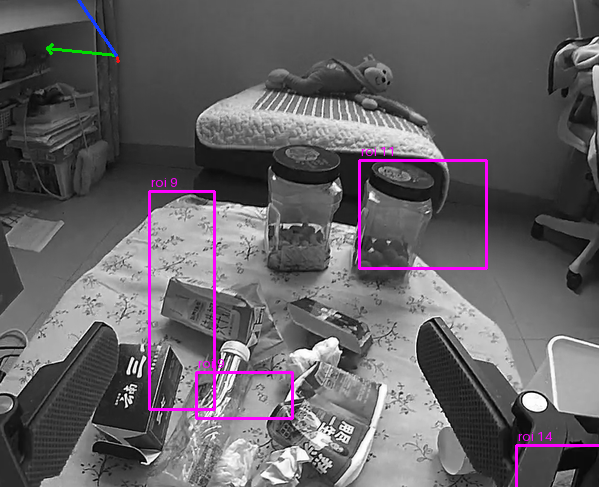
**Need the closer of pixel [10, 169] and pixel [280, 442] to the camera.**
pixel [280, 442]

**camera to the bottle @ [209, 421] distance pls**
27.8 centimetres

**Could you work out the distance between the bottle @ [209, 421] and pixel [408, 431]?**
20.4 centimetres

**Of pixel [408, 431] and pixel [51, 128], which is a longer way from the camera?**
pixel [51, 128]

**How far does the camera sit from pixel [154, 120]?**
134.0 centimetres

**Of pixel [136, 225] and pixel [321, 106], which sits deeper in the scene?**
pixel [136, 225]

